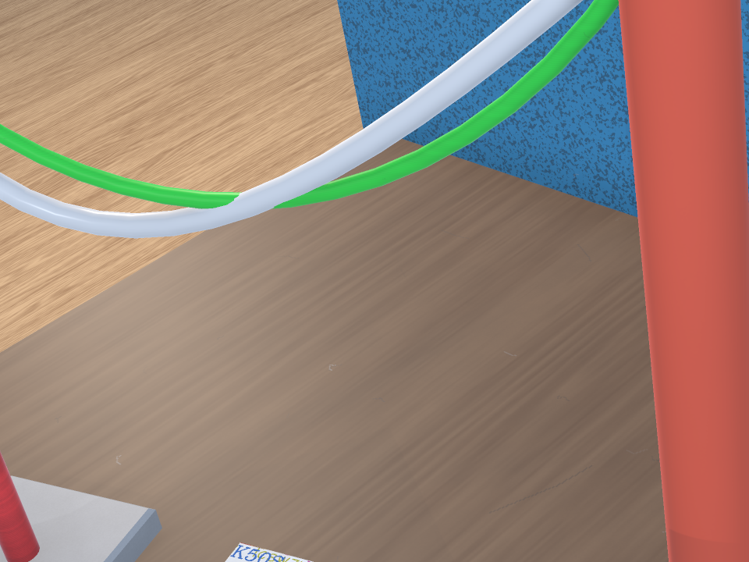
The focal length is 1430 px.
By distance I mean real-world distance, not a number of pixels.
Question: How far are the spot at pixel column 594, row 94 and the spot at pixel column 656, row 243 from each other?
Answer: Approx. 410 mm

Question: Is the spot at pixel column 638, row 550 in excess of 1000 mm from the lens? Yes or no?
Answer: No

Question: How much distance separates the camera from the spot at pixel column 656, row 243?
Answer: Approx. 356 mm

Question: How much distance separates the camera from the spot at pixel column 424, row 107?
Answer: Approx. 376 mm

